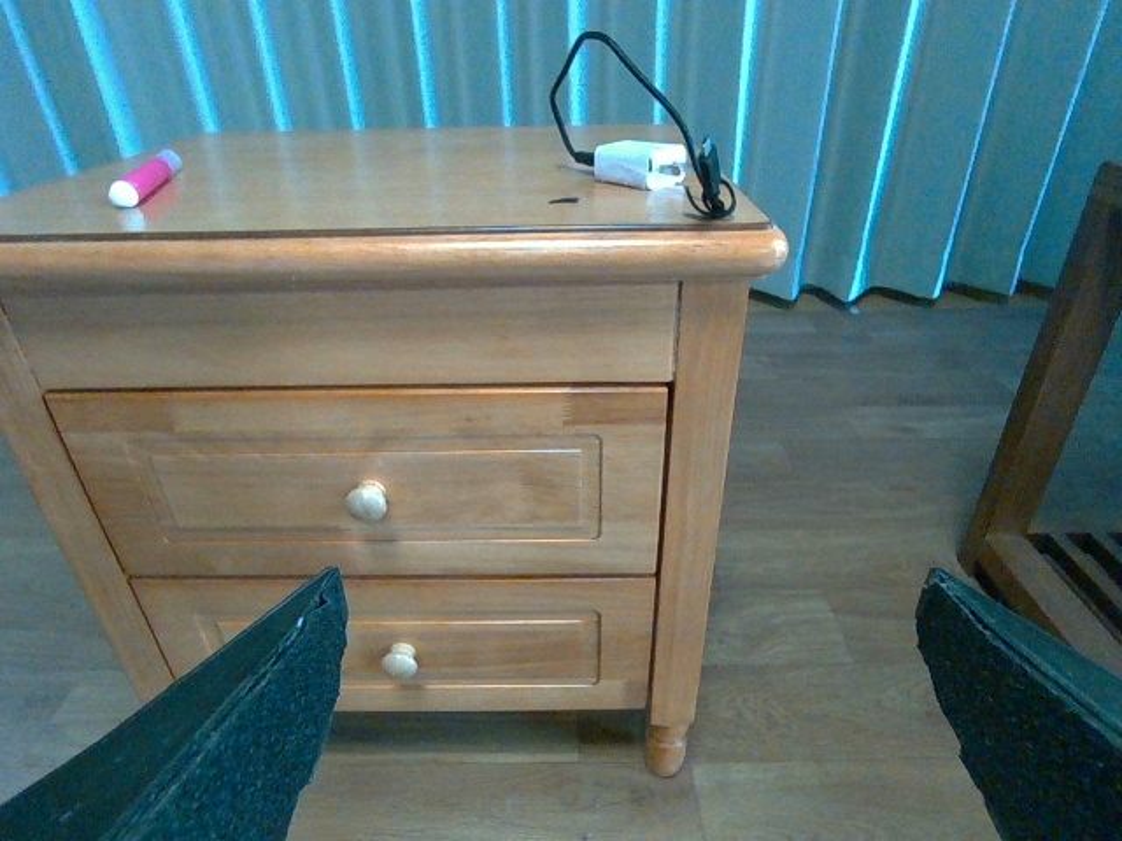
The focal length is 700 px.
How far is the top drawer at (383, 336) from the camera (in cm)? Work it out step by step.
True size: about 37.0 cm
Endpoints: (20, 341), (674, 333)
Size in pixels = sqrt((674 - 20)^2 + (341 - 333)^2) = 654 px
Distance from the camera = focal length * true size / size in pixels = 700 * 37.0 / 654 = 39.6 cm
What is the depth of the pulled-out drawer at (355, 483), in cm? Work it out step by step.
True size: about 36.9 cm
Endpoints: (85, 485), (662, 481)
Size in pixels = sqrt((662 - 85)^2 + (485 - 481)^2) = 577 px
Distance from the camera = focal length * true size / size in pixels = 700 * 36.9 / 577 = 44.8 cm
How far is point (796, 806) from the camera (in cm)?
59.5
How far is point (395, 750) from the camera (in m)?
0.644
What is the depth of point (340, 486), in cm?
44.3
